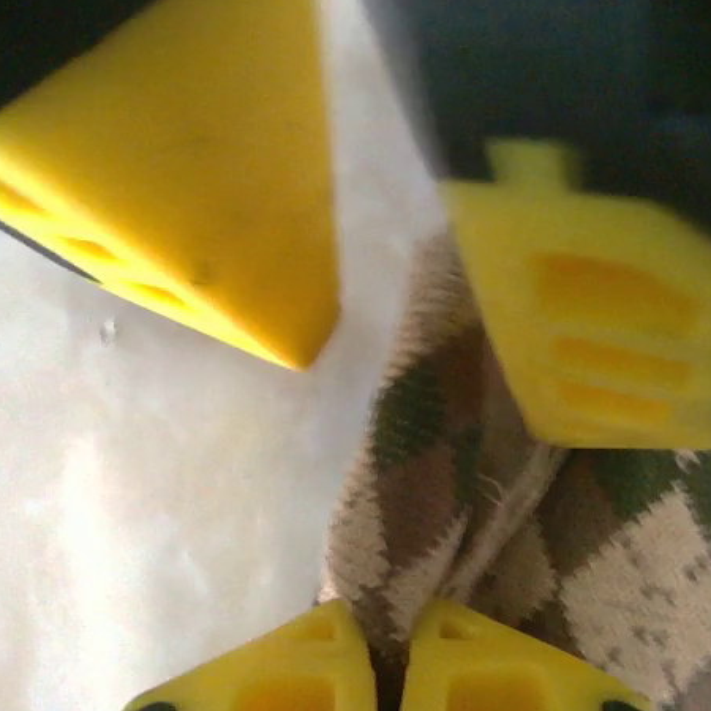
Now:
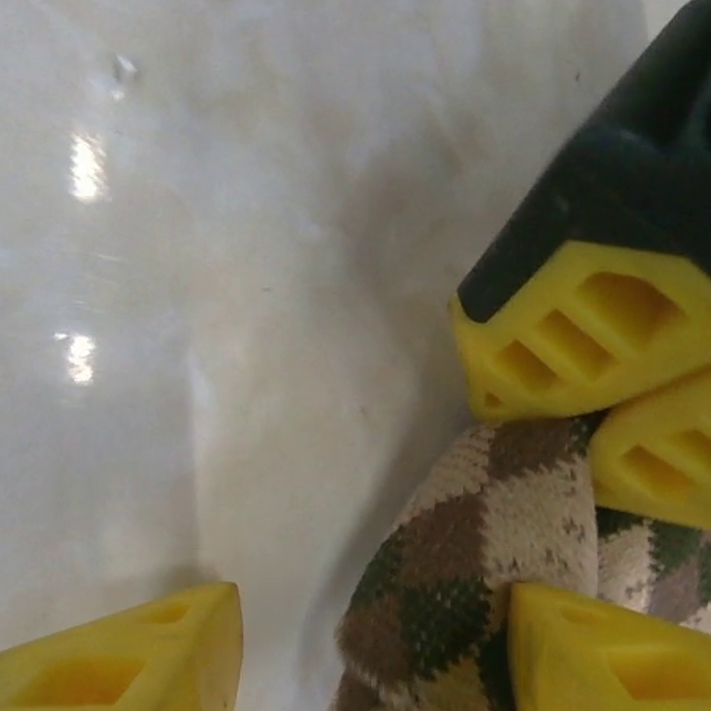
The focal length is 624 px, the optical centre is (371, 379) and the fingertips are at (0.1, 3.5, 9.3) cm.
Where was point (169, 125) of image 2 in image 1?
[147, 359]
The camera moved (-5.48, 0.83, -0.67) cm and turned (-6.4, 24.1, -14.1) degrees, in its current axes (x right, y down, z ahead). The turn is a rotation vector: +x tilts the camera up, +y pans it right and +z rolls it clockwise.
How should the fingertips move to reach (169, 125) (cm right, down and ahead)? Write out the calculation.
Match in image 1: (147, 359)
Lens distortion: small
Corrected for the turn = (147, 359) rotated by (6.4, -24.1, 14.1) degrees = (-206, 160)
Disparity in x = -206 − 169 = -375 px
Pixels from centre = -206 − 371 = -577 px
Depth = (focal length × move right − pixels from centre × move ahead) ÷ disparity = (624 × (-5.48) − (-577) × (-0.67)) ÷ (-375) = (-3419.52 − 386.59) ÷ (-375) = -3806.11 ÷ (-375) = 10.1 cm
Right of the camera = (x − centre x) × depth ÷ focal length = (169 − 371) × 10.1 ÷ 624 = -3.3 cm
Down from the camera = (y − centre y) × depth ÷ focal length = (125 − 379) × 10.1 ÷ 624 = -4.1 cm
From the fingertips = (right, down, depth) − fingertips = (-3.3, -4.1, 10.1) − (0.1, 3.5, 9.3) = (-3.4, -7.6, 0.8) cm
Between the fingers? no
